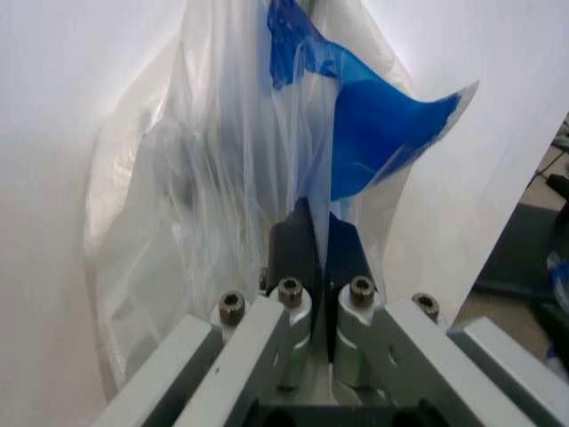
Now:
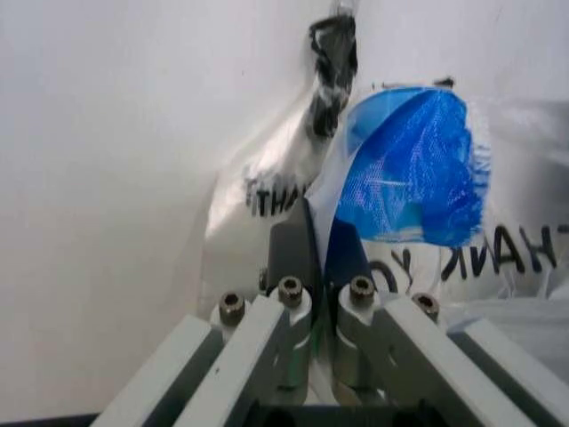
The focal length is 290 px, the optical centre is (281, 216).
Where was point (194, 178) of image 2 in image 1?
[54, 145]
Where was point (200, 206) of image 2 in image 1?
[80, 194]
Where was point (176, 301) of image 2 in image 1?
[78, 340]
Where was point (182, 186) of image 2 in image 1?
[34, 163]
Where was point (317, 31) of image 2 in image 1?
out of view
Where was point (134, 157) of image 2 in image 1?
out of view
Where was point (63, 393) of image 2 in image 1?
out of view
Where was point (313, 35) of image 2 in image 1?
out of view
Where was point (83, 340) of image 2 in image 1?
out of view
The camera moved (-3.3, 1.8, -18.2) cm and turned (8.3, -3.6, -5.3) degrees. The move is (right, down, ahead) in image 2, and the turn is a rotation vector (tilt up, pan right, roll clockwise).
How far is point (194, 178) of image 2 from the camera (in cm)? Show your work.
Match in image 1: (54, 145)
Lens distortion: small, but non-square pixels can throw off triangulation
Depth by eye ≈ 42.3 cm
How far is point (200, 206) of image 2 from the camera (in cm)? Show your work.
Match in image 1: (80, 194)
Lens distortion: small
With the camera's turn undone = (80, 194) rotated by (-8.3, 3.6, 5.3) degrees = (108, 219)
Parallax in x = 108 - 200 = -92 px
Pixels from centre = 108 - 281 = -173 px
Depth = (focal length · move right - pixels from centre · move ahead) / parallax = (290 · (-3.3) - (-173) · (-18.2)) / (-92) = (-957 - 3148.6) / (-92) = -4105.6 / (-92) = 44.6 cm
